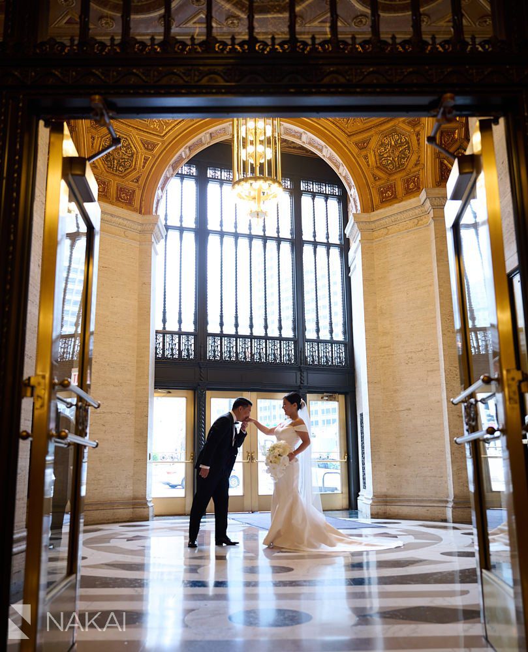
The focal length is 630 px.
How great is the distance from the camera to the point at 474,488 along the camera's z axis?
3275 mm

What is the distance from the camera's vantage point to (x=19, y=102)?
2902 millimetres

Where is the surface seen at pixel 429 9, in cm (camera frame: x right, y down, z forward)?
(101, -194, 383)

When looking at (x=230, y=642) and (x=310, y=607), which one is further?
(x=310, y=607)

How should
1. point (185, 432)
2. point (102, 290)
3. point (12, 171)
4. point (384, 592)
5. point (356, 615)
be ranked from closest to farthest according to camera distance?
point (12, 171)
point (356, 615)
point (384, 592)
point (102, 290)
point (185, 432)

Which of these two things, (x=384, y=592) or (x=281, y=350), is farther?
(x=281, y=350)

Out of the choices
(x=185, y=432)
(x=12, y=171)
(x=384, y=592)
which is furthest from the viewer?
(x=185, y=432)

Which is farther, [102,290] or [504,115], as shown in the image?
[102,290]

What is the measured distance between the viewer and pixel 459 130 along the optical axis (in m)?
10.9

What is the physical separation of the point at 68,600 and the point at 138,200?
9.61 m

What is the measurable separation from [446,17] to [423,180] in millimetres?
7970

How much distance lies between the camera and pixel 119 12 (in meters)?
4.01

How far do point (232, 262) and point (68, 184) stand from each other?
1243 cm

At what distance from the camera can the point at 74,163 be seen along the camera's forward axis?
308 centimetres

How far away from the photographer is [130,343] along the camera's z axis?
11.3 m

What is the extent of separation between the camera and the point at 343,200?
17.0 metres

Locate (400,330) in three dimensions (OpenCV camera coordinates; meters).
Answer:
(2.53, 0.09, 11.62)

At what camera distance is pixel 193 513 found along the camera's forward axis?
286 inches

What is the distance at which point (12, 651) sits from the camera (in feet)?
9.93

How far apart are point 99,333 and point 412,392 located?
566 cm

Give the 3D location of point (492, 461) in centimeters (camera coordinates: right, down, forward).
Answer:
(117, 70, 321)

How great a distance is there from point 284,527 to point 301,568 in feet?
5.08

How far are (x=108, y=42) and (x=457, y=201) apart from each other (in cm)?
270
